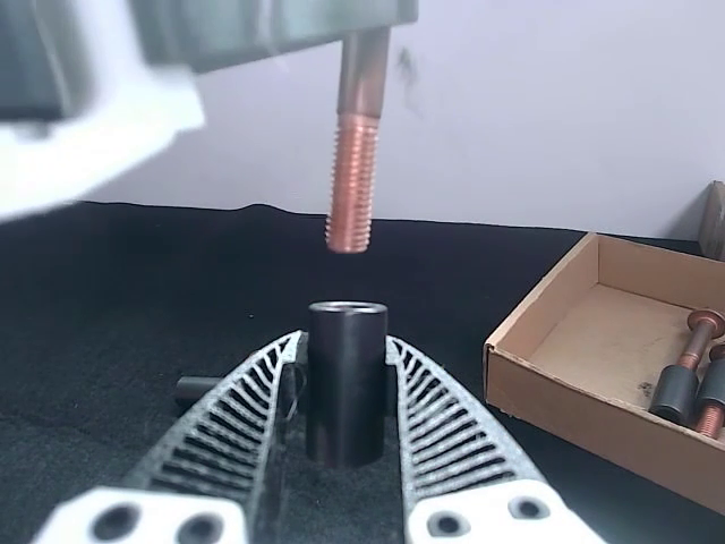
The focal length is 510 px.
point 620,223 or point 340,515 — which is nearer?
point 340,515

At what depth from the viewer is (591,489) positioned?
0.233 m

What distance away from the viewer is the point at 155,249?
19.85 inches

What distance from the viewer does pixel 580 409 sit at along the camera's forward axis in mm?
237

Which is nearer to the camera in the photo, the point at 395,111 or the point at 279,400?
the point at 279,400

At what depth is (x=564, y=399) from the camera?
9.49 inches

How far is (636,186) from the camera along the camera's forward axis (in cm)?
41.0

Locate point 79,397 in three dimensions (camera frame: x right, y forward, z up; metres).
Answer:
(-0.177, 0.329, -0.084)

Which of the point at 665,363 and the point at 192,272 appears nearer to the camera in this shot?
the point at 665,363

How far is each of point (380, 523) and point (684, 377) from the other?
167mm

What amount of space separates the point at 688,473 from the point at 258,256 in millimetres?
350

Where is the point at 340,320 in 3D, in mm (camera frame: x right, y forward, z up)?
(-4, 118, -13)

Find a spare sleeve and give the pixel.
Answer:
[194,392]

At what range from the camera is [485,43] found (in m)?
0.398

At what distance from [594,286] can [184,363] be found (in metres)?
0.287

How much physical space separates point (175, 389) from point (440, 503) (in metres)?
0.280

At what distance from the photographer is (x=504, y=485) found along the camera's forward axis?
81 mm

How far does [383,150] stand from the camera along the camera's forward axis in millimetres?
471
